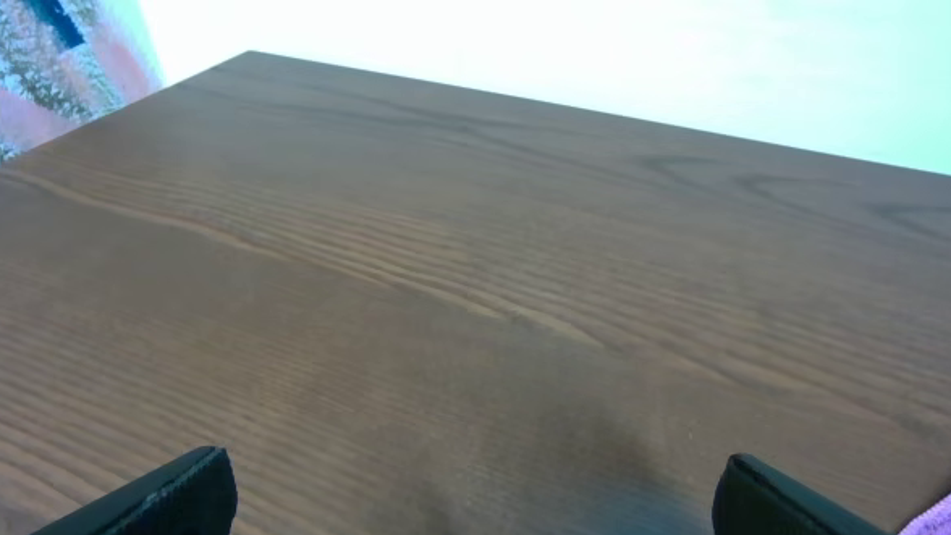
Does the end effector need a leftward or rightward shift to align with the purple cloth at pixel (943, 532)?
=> right
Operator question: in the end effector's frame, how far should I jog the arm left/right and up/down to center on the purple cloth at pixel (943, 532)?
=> 21cm to the right, 13cm down
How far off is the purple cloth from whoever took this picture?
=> about 24cm
